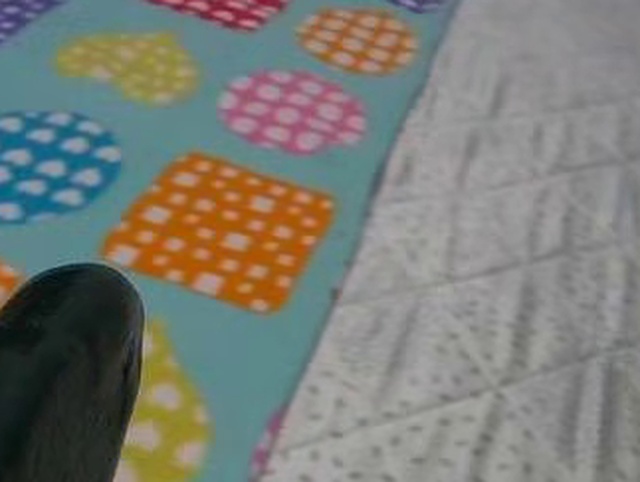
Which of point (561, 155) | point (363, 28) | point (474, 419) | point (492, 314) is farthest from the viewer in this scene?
point (363, 28)

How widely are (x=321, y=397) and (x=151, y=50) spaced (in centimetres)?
40.2

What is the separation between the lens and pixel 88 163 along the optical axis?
619 mm

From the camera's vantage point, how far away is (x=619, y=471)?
487 millimetres

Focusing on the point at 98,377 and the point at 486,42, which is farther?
the point at 486,42

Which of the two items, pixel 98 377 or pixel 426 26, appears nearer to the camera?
pixel 98 377

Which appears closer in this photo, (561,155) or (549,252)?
(549,252)

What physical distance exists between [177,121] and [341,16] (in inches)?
10.66

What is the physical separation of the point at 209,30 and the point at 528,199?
350mm

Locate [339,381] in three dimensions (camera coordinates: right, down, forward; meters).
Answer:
(0.013, 0.090, 0.509)

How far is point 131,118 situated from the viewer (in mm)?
670

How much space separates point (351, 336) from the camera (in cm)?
53.9

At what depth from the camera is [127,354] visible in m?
0.097

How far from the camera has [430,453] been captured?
1.574 feet

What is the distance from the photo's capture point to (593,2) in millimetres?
1011

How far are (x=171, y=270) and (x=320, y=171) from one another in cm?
16.7

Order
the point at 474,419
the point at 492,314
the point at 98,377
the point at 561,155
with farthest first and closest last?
1. the point at 561,155
2. the point at 492,314
3. the point at 474,419
4. the point at 98,377

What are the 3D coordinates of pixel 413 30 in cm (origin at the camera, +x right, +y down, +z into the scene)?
(10.0, -22.4, 86.8)

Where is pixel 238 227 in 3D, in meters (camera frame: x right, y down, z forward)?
(-0.060, -0.009, 0.593)

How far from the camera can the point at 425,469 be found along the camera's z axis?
0.471 metres

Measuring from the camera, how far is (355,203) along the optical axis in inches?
25.06

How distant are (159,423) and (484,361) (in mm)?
219

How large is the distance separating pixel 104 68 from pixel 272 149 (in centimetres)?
17.4
